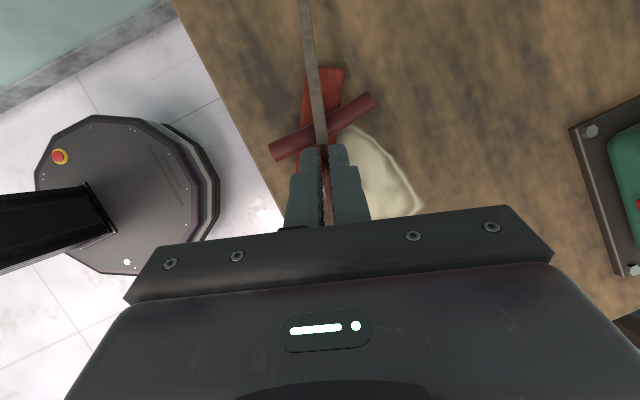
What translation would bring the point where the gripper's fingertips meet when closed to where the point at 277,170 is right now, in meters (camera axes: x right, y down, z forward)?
(-0.038, 0.001, 0.048)

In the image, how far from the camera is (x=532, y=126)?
207mm

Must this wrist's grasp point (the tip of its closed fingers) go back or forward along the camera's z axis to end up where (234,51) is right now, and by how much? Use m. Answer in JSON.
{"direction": "forward", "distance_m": 0.034}

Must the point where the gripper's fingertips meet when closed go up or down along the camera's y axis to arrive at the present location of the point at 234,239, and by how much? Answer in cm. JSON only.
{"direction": "down", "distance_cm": 3.8}

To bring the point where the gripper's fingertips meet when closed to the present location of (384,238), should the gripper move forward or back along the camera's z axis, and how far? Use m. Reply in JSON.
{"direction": "back", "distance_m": 0.090}

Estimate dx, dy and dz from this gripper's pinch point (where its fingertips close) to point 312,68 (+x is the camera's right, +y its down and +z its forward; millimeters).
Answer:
(-8, -55, -5)

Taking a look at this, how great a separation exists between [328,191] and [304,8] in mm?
110

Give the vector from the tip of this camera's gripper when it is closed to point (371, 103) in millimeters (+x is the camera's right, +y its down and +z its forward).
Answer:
(31, -39, 9)

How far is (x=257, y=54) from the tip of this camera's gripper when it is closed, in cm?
10.6

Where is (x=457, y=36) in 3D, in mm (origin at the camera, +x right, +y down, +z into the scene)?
(105, -125, 196)

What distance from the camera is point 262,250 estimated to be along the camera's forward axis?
0.07 metres

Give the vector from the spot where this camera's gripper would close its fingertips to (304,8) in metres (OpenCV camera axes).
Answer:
(-0.012, -0.089, -0.010)

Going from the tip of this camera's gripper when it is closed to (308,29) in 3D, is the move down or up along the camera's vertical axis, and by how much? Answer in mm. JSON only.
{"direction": "up", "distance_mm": 77}

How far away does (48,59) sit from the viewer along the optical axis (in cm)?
88.0

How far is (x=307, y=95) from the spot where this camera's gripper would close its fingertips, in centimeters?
5.5

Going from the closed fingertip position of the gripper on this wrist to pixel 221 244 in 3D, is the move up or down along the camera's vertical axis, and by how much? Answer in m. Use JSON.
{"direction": "down", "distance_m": 0.039}

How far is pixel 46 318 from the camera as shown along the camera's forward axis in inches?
44.62

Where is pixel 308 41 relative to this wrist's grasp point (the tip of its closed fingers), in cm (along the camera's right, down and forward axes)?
(-1.0, -7.1, -0.7)
